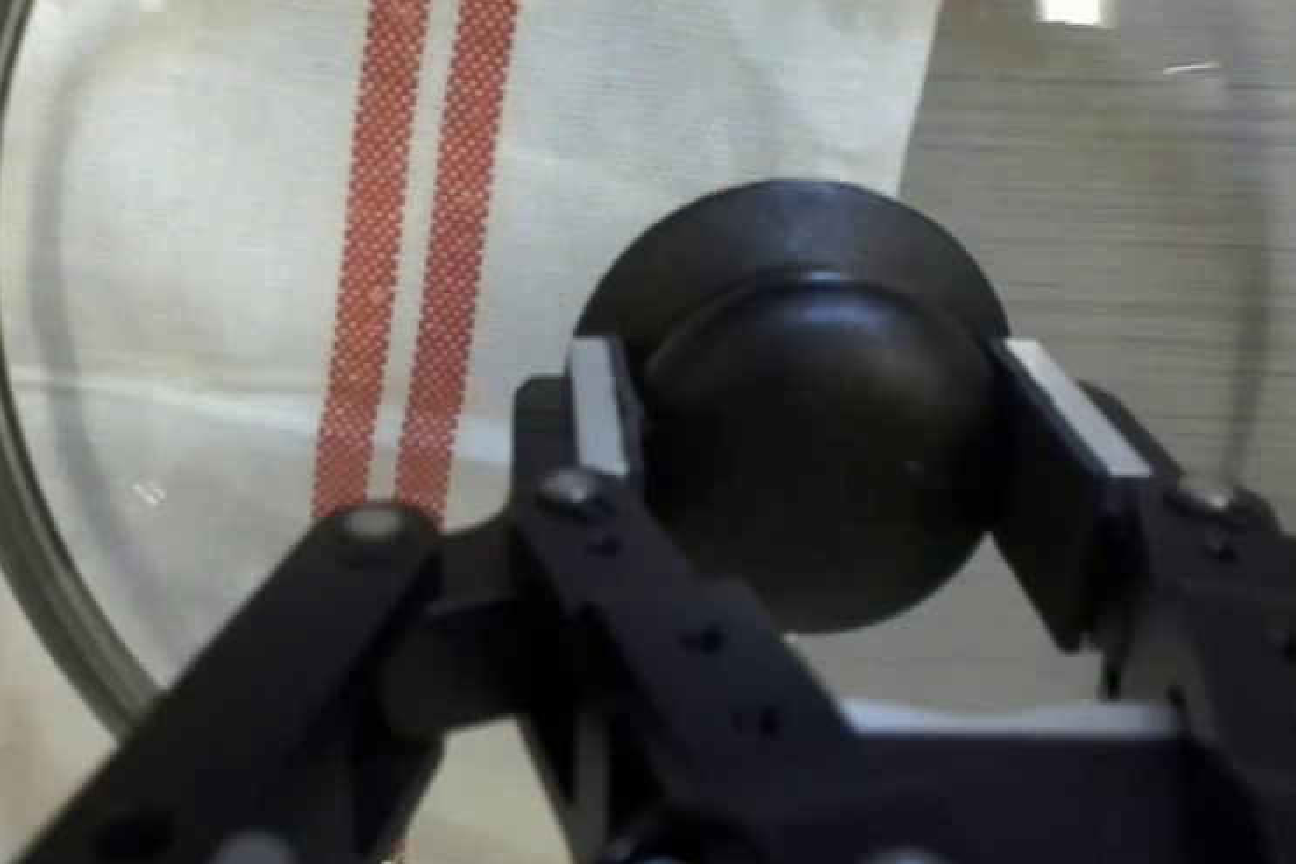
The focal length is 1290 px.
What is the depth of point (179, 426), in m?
0.232
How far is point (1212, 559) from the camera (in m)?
0.116
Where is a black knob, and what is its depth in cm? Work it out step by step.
Pixel: (814, 456)
Opposite edges: (738, 187), (906, 609)
Apparent size = √((906 − 738)² + (609 − 187)²) = 454 px
Real size ≈ 5.6 cm
Distance = focal length × real size ÷ apparent size = 1290 × 5.6 ÷ 454 = 15.9 cm
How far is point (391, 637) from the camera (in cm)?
10.6
